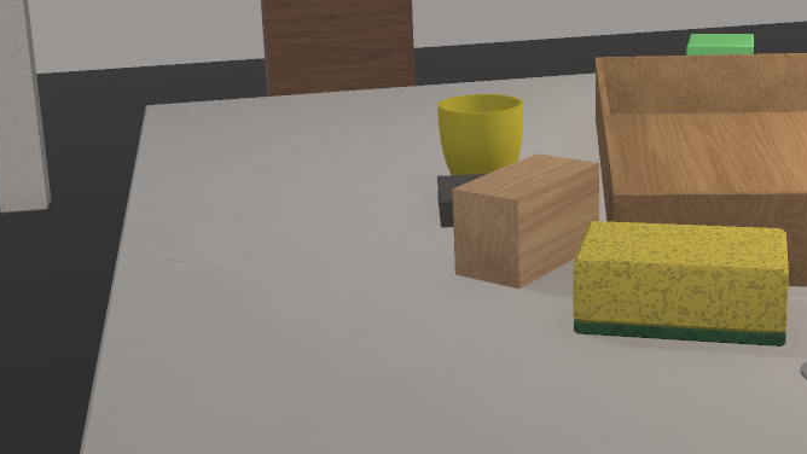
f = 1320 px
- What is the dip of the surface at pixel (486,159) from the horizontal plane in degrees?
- approximately 78°
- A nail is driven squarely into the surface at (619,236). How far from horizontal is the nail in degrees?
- approximately 90°
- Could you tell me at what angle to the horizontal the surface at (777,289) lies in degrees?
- approximately 90°
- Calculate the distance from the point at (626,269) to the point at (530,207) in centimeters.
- approximately 9 centimeters
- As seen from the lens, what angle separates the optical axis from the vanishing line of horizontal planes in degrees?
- approximately 18°
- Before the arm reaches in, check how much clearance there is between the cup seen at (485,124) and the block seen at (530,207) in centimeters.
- approximately 9 centimeters
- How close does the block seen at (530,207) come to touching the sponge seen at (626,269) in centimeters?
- approximately 3 centimeters
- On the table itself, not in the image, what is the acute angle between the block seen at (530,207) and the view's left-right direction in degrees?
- approximately 52°
